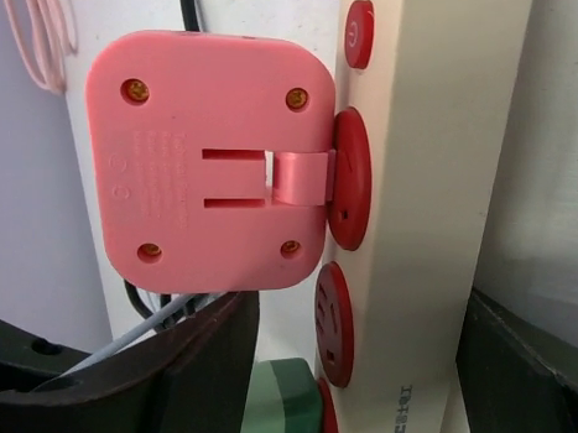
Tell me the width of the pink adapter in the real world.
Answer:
About 62 mm.
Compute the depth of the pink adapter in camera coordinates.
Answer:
Close to 108 mm.
